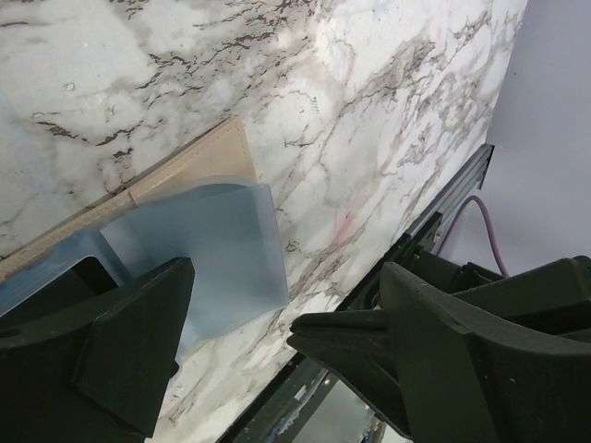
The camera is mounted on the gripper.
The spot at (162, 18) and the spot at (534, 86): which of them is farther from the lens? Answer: Seen from the camera, of the spot at (162, 18) and the spot at (534, 86) the further one is the spot at (534, 86).
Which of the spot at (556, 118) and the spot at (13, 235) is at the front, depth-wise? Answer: The nearer to the camera, of the spot at (556, 118) and the spot at (13, 235), is the spot at (13, 235).
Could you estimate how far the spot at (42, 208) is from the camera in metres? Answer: Measured from the camera, the spot at (42, 208) is 0.110 meters away.
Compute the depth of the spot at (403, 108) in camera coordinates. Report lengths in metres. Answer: The spot at (403, 108) appears at a camera distance of 0.290 meters.
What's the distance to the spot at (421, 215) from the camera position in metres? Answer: In this image, the depth of the spot at (421, 215) is roughly 0.470 meters.
